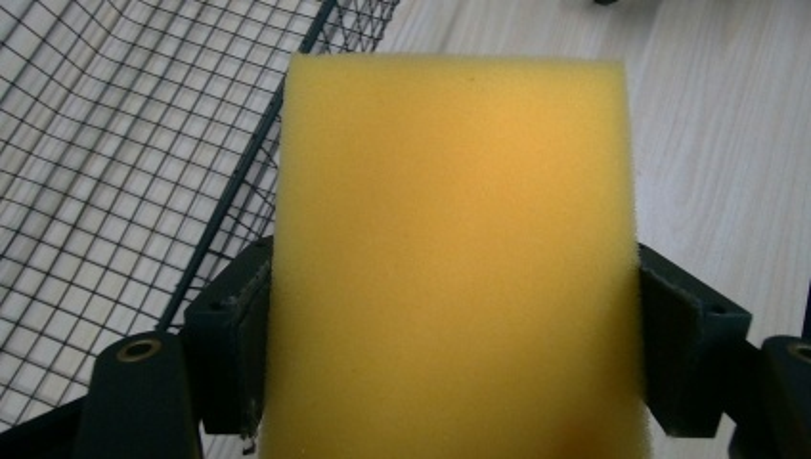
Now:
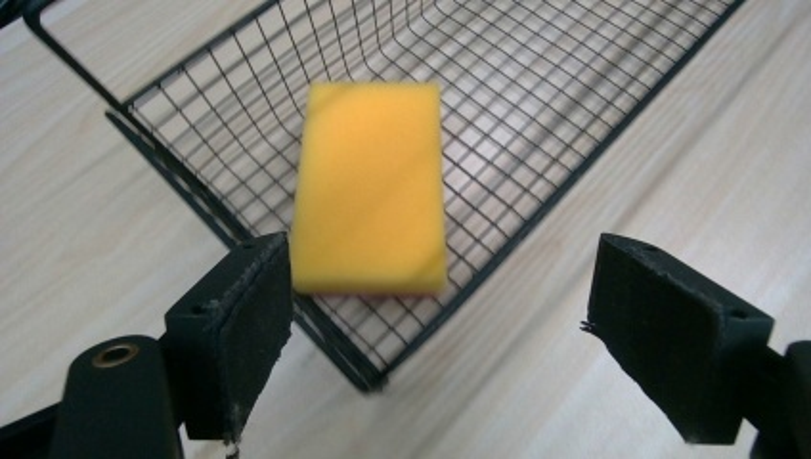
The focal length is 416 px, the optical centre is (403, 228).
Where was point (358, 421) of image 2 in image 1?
out of view
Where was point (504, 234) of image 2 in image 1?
hidden
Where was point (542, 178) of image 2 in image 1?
hidden
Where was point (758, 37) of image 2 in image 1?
[427, 37]
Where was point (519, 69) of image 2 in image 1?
[183, 165]
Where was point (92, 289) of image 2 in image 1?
out of view
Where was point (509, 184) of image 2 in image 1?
hidden
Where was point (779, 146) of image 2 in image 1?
hidden
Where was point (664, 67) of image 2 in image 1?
hidden
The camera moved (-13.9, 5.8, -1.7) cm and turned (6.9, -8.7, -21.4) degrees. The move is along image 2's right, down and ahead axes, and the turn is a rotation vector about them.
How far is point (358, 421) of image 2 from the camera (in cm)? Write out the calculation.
Same point in image 1: out of view, so can't triangulate
Estimated depth ≈ 19.0 cm
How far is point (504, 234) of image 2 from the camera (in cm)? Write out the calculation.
Same point in image 1: hidden, so can't triangulate
Estimated depth ≈ 21.8 cm
